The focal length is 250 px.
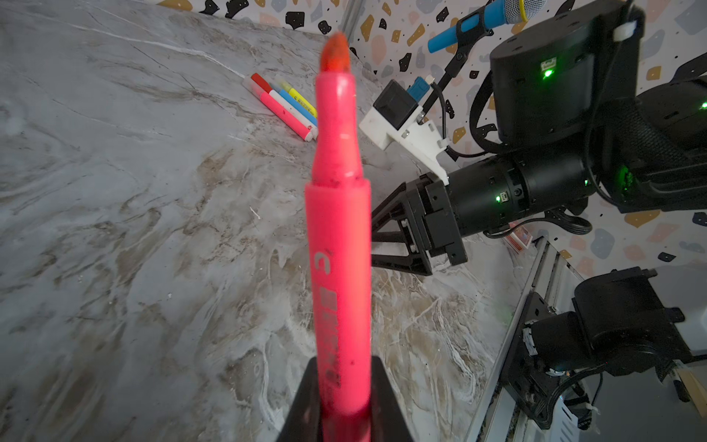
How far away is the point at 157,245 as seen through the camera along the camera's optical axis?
22.0 centimetres

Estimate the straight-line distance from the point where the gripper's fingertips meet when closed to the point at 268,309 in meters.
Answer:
0.159

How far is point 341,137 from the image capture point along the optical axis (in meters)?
0.049

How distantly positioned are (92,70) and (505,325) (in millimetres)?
611

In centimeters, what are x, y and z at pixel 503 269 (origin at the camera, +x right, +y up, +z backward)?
(27.4, -6.7, -44.2)

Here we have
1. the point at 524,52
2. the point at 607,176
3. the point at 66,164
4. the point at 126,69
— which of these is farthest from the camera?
the point at 126,69

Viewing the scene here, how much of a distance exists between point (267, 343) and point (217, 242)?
104mm

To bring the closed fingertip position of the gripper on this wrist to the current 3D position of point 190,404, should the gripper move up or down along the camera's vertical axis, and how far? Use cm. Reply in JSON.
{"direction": "down", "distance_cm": 6.6}

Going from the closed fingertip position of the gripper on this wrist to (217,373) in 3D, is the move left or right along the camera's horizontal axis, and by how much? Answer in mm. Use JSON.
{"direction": "left", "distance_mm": 103}

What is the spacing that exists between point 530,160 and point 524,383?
27.5cm

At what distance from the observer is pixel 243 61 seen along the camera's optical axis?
1.393 feet

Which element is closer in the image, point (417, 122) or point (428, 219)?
point (428, 219)

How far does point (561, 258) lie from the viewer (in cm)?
56.7

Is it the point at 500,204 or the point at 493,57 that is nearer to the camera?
the point at 493,57

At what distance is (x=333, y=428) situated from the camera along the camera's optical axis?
0.209ft

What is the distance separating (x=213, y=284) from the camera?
8.81 inches

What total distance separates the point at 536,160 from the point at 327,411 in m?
0.214

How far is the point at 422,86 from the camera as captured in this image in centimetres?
20.8

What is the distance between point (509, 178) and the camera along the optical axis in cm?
19.5

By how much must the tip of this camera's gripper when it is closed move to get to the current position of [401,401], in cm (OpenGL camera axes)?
(5.1, -10.7, -14.8)

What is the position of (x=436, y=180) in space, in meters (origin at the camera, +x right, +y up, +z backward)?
(0.068, 0.035, -0.194)

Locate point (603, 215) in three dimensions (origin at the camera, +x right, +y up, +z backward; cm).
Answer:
(51.8, 2.7, -50.5)

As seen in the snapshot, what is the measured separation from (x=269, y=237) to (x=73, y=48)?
312mm

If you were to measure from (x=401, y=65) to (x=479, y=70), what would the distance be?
201 millimetres

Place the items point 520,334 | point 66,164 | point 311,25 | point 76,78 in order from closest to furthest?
1. point 66,164
2. point 76,78
3. point 520,334
4. point 311,25

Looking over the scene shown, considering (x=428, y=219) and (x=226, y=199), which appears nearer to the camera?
(x=428, y=219)

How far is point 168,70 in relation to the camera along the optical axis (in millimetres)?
337
